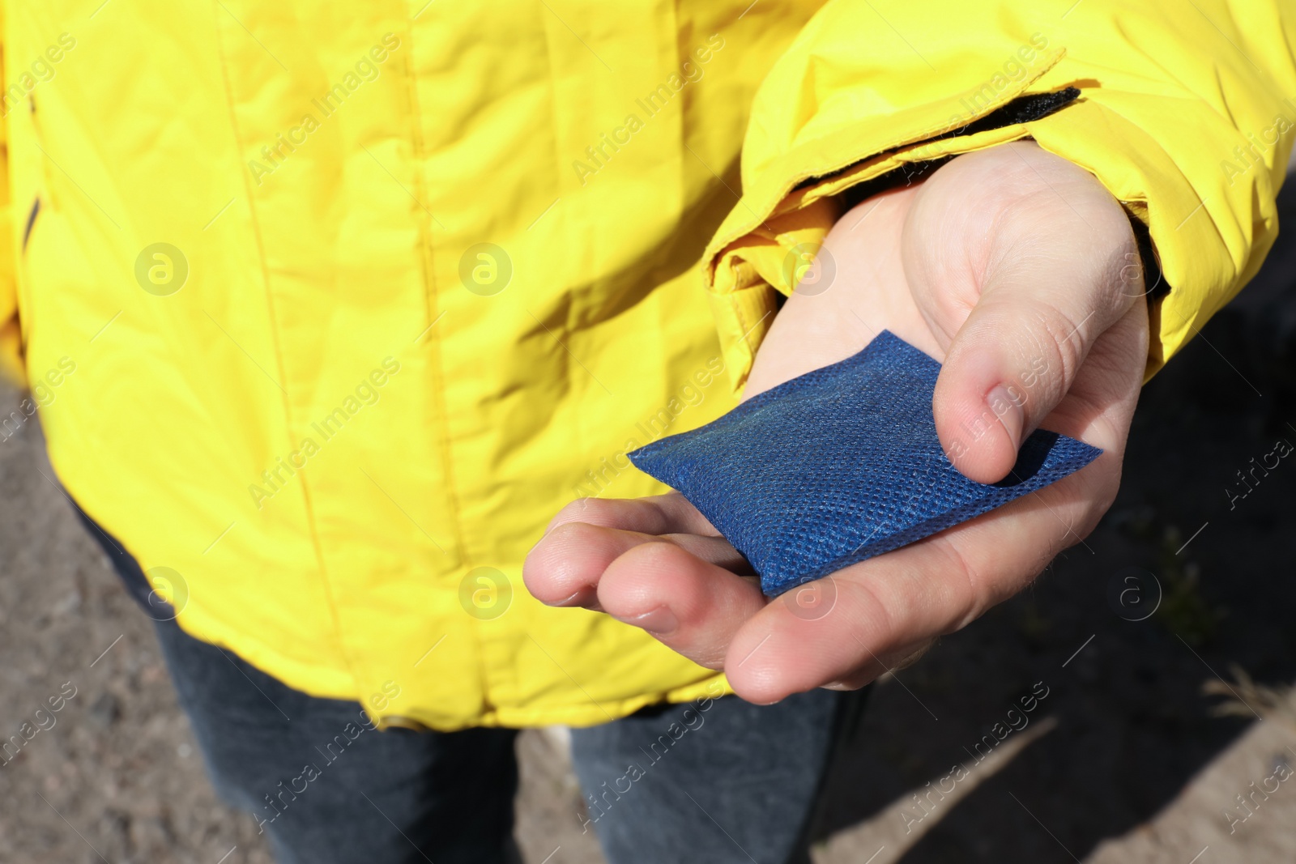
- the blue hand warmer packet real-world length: 10 centimeters
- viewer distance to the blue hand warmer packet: 29 centimeters
